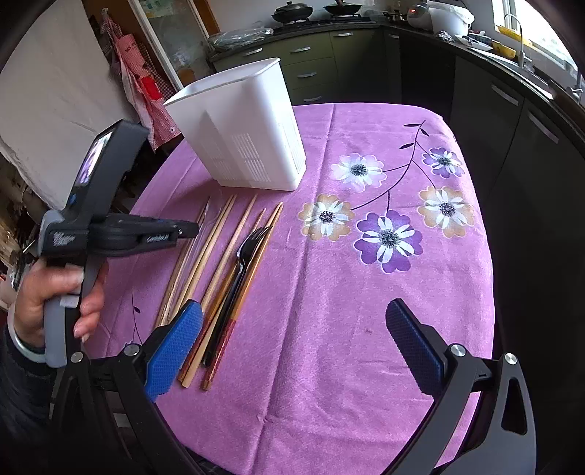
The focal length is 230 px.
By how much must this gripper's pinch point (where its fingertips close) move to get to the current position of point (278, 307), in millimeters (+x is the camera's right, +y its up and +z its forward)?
(-13, -27, 79)

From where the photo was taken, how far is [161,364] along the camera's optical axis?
2.71 inches

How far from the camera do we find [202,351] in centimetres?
19.9

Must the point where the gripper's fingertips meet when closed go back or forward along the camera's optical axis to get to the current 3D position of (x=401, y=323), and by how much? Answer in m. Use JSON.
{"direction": "back", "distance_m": 0.036}

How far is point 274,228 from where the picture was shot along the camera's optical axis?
259 millimetres

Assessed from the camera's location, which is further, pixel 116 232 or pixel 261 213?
pixel 261 213

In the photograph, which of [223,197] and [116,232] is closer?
[116,232]

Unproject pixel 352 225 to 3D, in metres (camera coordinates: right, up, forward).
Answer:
(0.066, 0.016, 0.234)

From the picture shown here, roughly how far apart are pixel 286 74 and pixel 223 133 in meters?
1.596

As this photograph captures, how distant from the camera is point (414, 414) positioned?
4.85 inches

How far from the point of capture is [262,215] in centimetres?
27.4

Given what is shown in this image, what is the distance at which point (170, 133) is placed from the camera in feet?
3.497

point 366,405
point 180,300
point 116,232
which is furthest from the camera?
point 180,300

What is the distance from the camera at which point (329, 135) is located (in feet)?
1.082

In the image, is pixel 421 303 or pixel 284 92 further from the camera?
pixel 284 92

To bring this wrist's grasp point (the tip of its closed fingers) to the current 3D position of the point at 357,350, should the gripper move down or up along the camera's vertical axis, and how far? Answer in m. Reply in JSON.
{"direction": "down", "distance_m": 0.056}

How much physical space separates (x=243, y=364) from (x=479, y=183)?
100.8 centimetres

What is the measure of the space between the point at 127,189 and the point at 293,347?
2.440 m

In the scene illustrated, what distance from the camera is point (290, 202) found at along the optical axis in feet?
0.897

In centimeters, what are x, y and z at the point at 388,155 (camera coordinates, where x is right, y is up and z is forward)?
(13.6, 12.0, 27.6)

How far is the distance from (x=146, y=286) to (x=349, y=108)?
0.459m

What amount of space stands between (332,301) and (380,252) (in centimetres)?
6.7

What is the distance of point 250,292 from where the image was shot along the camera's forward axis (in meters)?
0.224

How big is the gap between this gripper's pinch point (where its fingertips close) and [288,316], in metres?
0.079

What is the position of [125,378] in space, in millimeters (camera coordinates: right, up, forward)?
(-55, -46, 49)

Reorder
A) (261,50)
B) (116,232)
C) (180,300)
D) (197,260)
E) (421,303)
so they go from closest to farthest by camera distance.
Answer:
(116,232), (421,303), (180,300), (197,260), (261,50)

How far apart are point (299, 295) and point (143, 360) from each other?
160 millimetres
